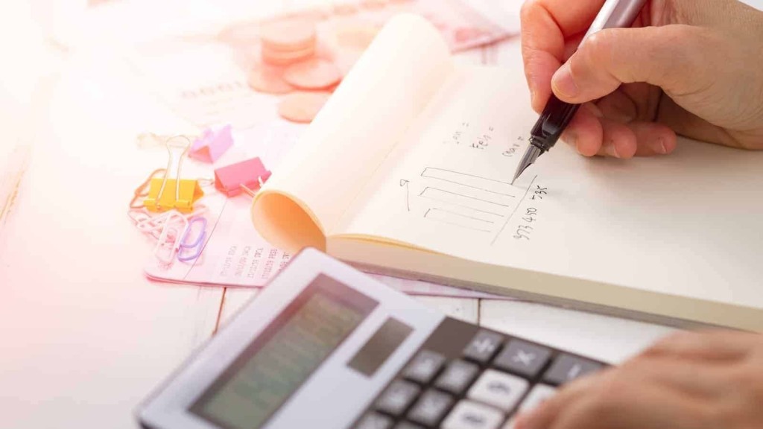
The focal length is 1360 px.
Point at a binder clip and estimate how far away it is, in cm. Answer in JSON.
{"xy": [173, 186], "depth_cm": 61.7}
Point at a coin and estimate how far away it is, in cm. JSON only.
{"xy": [313, 74], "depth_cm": 69.5}
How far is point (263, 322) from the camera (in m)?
0.50
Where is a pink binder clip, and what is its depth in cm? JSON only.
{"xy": [241, 177], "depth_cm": 61.8}
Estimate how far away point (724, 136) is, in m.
0.62
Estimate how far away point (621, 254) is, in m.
0.55
